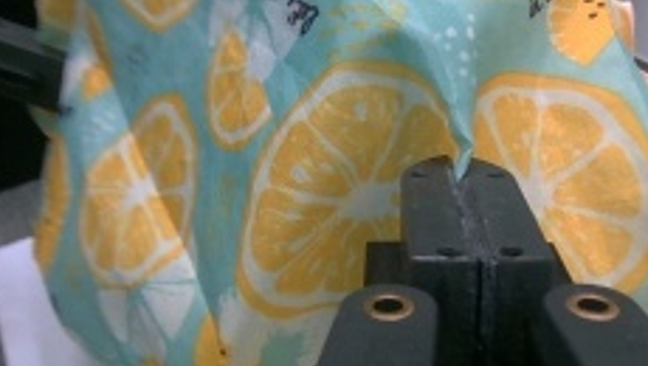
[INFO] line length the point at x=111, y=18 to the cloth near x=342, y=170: 12.7 centimeters
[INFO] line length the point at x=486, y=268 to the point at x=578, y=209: 6.0 centimeters
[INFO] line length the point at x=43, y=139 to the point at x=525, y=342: 141.9 centimeters
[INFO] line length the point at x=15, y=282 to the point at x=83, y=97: 23.2 centimeters
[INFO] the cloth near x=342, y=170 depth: 12.7 centimeters
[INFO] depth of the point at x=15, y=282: 41.1 centimeters
